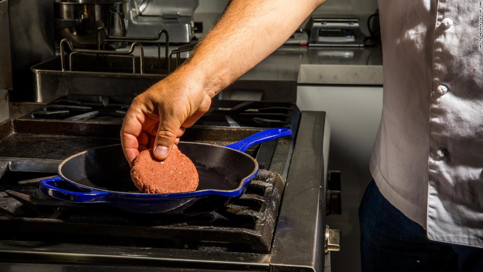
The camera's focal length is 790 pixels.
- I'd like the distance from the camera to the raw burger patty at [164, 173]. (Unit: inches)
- 43.2 in.
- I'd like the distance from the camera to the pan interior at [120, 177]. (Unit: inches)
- 46.1 in.
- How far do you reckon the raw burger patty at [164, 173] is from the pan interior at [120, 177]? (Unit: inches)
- 4.1 in.
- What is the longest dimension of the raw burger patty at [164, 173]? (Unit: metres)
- 0.092 m.
